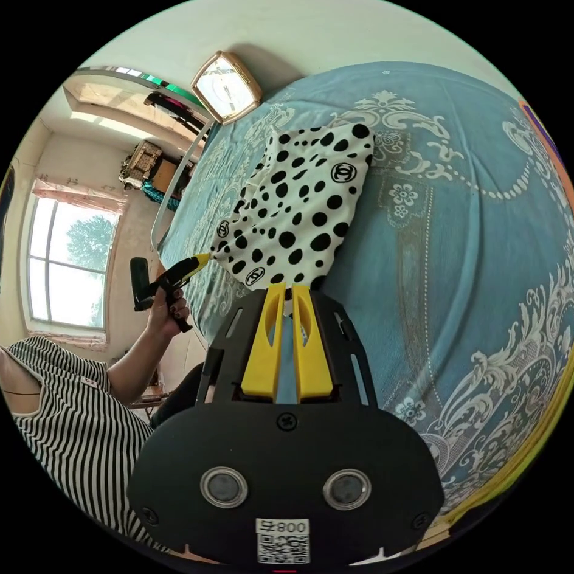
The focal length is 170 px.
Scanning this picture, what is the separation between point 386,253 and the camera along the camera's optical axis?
8.76 inches

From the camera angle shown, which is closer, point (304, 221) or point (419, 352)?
point (419, 352)

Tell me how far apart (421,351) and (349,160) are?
1.037 ft

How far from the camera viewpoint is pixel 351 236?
259mm

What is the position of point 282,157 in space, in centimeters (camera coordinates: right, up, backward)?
(-1.1, 30.7, -34.1)

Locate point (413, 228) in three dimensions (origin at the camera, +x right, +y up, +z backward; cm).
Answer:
(18.3, 8.6, -20.0)

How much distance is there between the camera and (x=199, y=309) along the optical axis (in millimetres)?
504

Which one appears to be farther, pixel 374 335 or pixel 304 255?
pixel 304 255

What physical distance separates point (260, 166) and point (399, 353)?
20.64 inches

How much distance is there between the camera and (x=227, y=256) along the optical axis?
1.329ft

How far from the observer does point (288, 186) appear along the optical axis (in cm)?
31.2

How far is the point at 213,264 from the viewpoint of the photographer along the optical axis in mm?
506

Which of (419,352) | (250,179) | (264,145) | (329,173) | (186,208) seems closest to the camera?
(419,352)

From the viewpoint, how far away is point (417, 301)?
0.616 feet

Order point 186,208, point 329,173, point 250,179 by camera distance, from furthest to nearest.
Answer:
point 186,208 → point 250,179 → point 329,173

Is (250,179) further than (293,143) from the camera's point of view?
Yes

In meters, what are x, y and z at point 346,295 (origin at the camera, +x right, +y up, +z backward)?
(0.090, -0.013, -0.251)

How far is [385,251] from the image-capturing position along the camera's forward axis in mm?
223

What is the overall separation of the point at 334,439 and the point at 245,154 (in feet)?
2.531

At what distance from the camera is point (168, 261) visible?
85.6cm

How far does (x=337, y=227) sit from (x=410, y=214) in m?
0.118

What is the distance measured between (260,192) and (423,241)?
0.341 m

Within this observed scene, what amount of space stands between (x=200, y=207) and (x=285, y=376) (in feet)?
2.590
